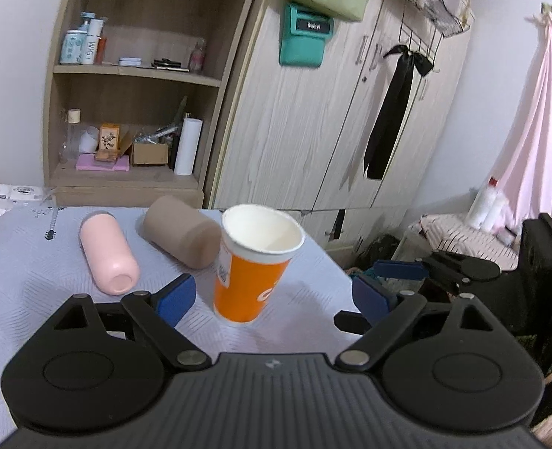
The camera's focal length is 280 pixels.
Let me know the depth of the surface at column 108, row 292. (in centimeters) 28.2 centimeters
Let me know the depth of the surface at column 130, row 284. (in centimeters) 29.9 centimeters
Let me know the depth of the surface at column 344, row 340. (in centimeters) 35.5 centimeters
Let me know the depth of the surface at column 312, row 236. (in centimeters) 112.6 centimeters
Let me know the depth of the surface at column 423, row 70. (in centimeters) 71.8 centimeters
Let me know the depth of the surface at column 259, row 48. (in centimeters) 60.0 centimeters
